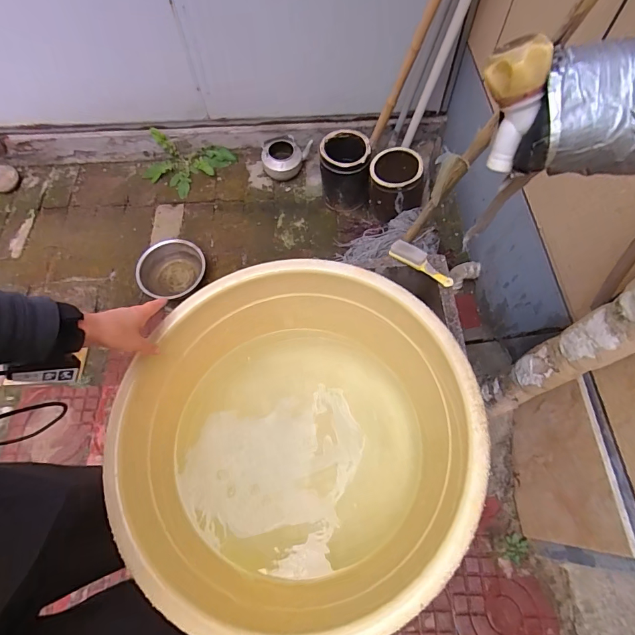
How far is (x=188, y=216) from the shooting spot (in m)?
1.527

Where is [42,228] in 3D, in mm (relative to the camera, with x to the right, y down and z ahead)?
(-1059, -344, 1502)

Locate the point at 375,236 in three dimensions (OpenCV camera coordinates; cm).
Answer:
(20.2, -28.2, 136.3)

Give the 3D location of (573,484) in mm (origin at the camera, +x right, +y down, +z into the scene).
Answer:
(512, 334, 780)

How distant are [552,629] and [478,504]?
2.577ft

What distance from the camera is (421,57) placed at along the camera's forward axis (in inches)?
51.06

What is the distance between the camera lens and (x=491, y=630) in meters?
0.933

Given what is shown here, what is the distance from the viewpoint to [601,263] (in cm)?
73.0

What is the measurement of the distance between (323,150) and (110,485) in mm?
1180

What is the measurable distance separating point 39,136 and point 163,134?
47.0 cm

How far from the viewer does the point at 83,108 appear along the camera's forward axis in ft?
5.819

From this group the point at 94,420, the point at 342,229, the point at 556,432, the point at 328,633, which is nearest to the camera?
the point at 328,633

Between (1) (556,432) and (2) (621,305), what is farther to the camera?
(1) (556,432)

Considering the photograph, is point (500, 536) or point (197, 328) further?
point (500, 536)

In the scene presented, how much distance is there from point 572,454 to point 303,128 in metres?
1.384

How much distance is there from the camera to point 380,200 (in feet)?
4.346

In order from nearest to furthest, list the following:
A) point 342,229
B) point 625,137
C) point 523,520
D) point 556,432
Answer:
point 625,137 < point 556,432 < point 523,520 < point 342,229

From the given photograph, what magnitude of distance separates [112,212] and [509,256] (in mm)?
1437

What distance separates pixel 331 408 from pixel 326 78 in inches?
65.73

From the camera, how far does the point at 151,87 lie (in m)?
1.681

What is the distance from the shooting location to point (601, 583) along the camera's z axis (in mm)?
879

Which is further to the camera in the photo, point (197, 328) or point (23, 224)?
point (23, 224)

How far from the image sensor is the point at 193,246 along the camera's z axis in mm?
1393
